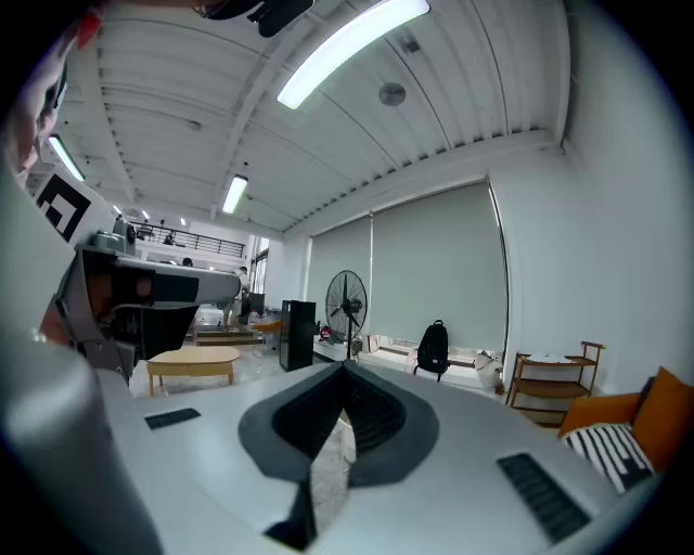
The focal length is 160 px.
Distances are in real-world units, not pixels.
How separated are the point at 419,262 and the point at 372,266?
2.257 ft

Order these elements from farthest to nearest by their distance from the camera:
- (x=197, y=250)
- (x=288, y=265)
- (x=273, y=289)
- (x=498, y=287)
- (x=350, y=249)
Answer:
1. (x=197, y=250)
2. (x=273, y=289)
3. (x=288, y=265)
4. (x=350, y=249)
5. (x=498, y=287)

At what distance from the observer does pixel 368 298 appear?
2315mm

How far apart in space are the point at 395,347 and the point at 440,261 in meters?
1.29

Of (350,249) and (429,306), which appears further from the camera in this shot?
(350,249)

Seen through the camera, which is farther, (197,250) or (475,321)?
(197,250)

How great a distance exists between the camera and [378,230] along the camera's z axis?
2.33m

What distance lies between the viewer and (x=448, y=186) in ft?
5.41

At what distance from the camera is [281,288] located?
12.505ft

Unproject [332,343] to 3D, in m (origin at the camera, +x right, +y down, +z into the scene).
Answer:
(-0.251, 0.986, 2.429)

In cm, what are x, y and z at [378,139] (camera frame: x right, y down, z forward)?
(32.9, -151.9, 143.0)

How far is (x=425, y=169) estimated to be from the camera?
5.306ft

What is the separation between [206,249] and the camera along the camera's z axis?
591.2 cm

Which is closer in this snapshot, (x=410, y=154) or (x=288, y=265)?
(x=410, y=154)

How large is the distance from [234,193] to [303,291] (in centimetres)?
216.5

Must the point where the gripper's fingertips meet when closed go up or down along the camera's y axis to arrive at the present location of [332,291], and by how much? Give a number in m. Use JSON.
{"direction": "down", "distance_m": 0.078}

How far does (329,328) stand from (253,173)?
2681 millimetres

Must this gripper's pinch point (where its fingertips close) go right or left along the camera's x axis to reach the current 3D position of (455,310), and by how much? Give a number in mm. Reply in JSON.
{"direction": "right", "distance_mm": 1130}

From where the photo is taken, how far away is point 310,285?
3.33 meters

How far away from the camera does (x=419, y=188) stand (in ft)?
6.02

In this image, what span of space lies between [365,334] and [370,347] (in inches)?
7.23

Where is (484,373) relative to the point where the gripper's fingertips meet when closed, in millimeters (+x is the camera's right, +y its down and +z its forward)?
(1210, 781, 974)

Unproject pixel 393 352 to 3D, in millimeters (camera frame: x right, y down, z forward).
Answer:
(582, 960, 1993)

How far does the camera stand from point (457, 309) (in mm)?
1509

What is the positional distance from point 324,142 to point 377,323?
91.25 inches

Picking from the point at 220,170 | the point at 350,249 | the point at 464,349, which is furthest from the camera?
the point at 350,249

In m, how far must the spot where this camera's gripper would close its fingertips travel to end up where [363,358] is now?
2.13
